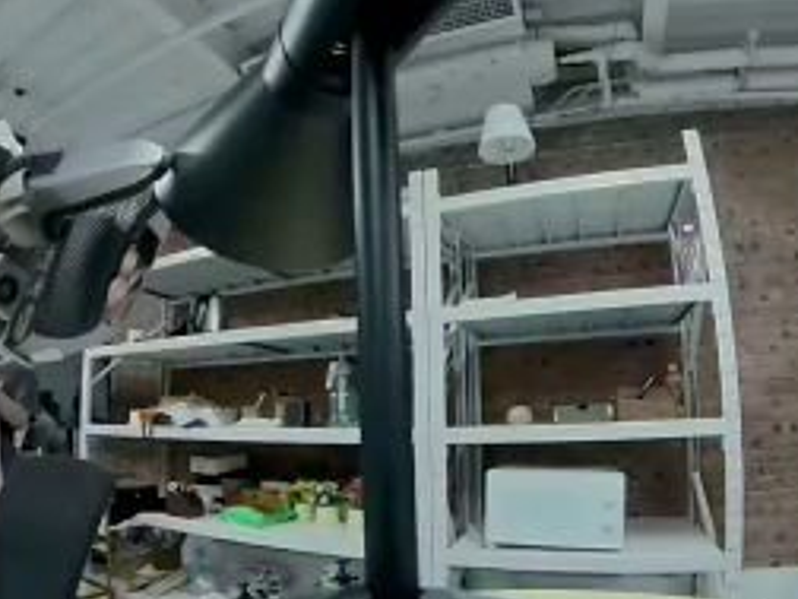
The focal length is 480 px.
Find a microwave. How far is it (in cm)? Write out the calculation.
Position in the image: (549, 508)
Endpoints: (486, 508), (625, 508)
Size in the image = 625 - 486 = 139 px
Actual size ≈ 43.3 cm
Distance from the camera = focal length * actual size / size in the image = 480 * 43.3 / 139 = 149.5 cm
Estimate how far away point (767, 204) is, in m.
1.784
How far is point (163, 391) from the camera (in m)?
2.819
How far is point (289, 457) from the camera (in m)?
2.451
